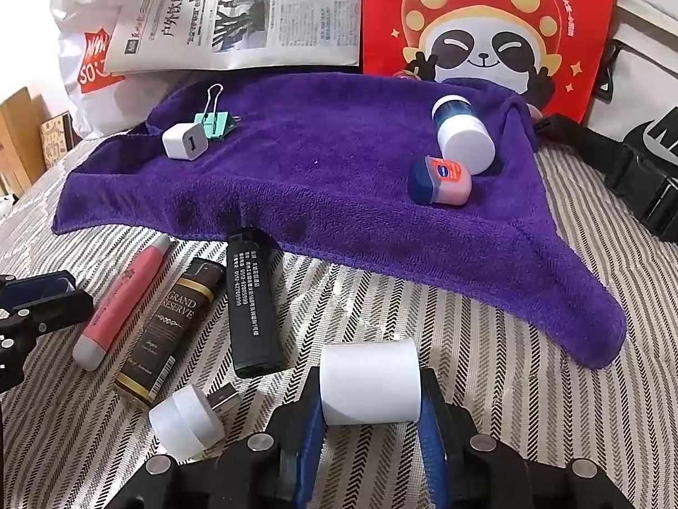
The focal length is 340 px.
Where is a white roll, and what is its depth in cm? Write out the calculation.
Location: (369, 380)
Opposite edges: (320, 385), (420, 380)
Apparent size = √((420 − 320)² + (385 − 380)²) = 100 px
Real size ≈ 3.1 cm
Depth = focal length × real size / apparent size = 340 × 3.1 / 100 = 10.5 cm
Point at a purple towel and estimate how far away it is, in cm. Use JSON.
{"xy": [313, 165], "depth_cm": 22.2}
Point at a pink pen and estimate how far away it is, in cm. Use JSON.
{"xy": [135, 280], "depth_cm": 14.8}
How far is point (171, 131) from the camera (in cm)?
22.3
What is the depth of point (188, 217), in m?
0.167
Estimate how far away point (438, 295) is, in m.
0.154
